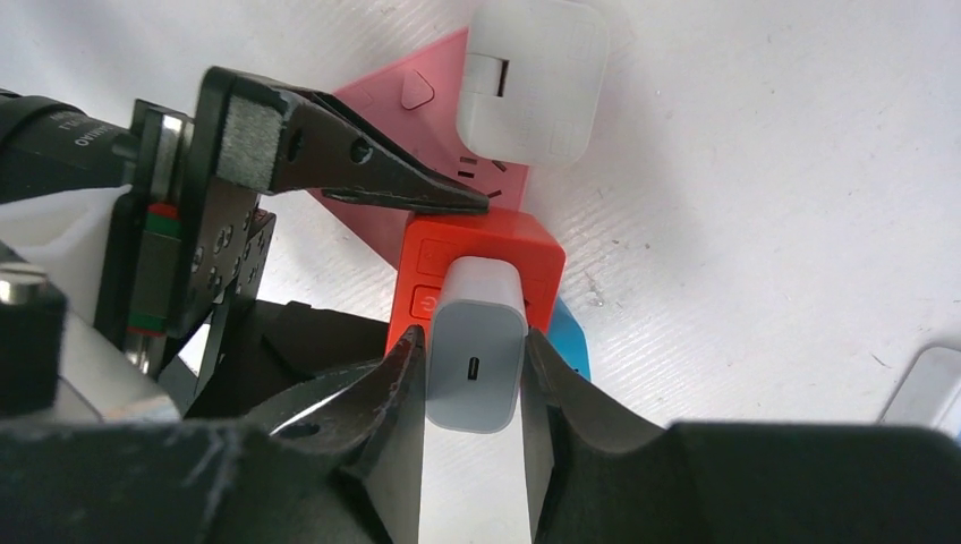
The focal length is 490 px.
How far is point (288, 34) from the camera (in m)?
0.245
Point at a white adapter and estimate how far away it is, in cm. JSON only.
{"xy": [478, 322], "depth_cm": 14.1}
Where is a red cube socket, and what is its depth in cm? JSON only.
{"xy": [502, 235], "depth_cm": 18.2}
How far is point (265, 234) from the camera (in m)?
0.197
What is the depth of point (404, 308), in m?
0.190
